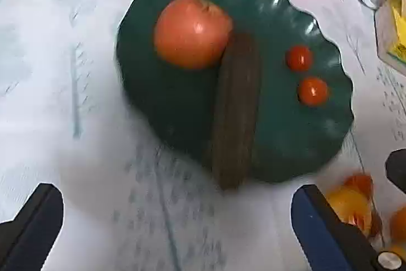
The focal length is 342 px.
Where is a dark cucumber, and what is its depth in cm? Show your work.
Location: (236, 112)
Edge pixels: (214, 106), (256, 111)
Apparent size = √((256 - 214)² + (111 - 106)²) = 42 px
True size ≈ 3.1 cm
Depth = focal length × true size / apparent size = 342 × 3.1 / 42 = 25.2 cm
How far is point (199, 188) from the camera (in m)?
0.267
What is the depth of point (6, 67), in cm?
28.4
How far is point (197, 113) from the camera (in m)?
0.295
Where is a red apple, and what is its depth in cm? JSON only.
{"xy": [193, 32], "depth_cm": 27.8}
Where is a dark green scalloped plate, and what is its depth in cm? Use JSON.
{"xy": [320, 112], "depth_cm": 32.5}
